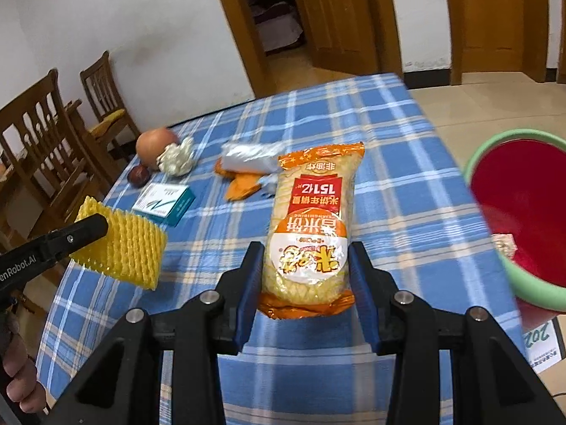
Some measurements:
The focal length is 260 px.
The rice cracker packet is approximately 3.7 cm in width.
